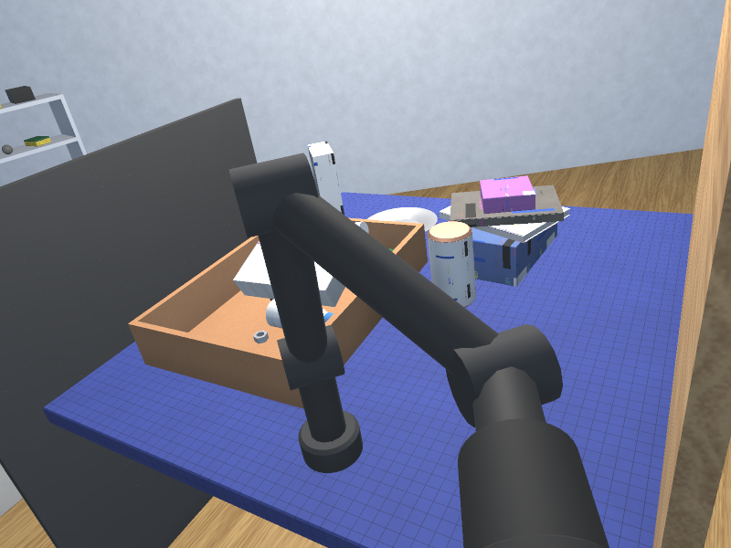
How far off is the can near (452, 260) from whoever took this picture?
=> Around 79 centimetres
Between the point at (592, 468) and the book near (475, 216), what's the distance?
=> Around 45 centimetres
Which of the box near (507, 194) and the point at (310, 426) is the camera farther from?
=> The box near (507, 194)
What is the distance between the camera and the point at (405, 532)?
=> Around 52 centimetres
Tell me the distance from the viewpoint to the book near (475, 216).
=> Around 89 centimetres
